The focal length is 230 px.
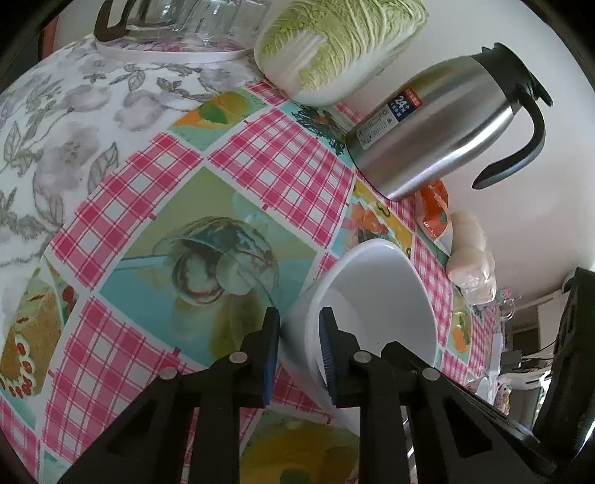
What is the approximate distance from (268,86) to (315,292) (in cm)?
26.9

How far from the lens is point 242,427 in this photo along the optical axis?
0.363ft

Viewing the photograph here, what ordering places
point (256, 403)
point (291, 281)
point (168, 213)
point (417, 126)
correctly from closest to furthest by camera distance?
point (256, 403), point (168, 213), point (291, 281), point (417, 126)

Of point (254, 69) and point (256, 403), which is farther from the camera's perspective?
point (254, 69)

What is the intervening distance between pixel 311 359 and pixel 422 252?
0.266 metres

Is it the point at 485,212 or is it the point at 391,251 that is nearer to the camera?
the point at 391,251

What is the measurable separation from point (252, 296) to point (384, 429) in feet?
0.375

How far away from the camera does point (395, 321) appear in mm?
156

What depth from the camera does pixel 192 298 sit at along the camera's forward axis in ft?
0.405

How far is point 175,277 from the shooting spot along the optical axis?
12.2 cm

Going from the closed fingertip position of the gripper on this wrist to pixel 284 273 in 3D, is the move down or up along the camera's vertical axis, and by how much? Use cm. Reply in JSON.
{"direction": "up", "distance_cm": 2.2}

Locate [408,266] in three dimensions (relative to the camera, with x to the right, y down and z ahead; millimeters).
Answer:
(76, 7, 141)

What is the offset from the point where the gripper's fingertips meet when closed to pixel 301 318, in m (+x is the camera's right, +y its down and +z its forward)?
(0.002, -0.008, -0.036)

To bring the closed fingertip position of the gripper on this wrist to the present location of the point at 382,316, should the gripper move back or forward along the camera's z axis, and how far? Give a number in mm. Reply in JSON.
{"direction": "forward", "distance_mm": 33}

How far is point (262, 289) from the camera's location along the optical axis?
0.150 meters

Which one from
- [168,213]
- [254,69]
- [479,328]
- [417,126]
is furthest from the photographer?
[479,328]

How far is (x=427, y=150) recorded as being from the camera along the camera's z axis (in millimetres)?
208

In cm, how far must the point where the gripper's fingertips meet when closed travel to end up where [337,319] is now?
5.2

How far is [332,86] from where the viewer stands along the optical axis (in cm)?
20.2

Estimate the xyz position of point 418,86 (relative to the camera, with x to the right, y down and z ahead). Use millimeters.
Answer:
(133, -185, 171)

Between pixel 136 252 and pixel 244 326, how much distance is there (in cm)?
8.1

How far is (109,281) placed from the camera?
3.86 inches

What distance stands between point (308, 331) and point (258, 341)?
0.072 ft

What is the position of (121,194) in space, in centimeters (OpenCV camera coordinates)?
(-11.6, -4.0, 11.4)

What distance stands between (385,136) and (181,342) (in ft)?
0.906

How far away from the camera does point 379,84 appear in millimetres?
305
